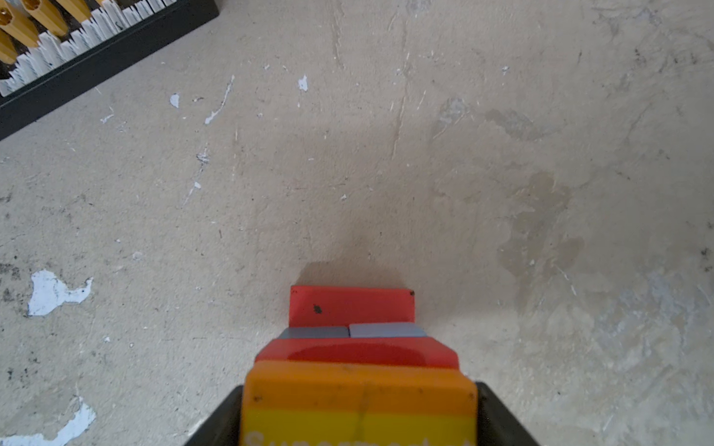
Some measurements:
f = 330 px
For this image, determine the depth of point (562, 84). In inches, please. Estimated at 7.7 in.
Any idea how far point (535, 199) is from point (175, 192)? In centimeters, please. Estimated: 19.7 cm.
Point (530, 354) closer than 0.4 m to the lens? Yes
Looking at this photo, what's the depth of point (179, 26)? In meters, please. Roughly 0.182 m.
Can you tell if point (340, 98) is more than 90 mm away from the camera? Yes
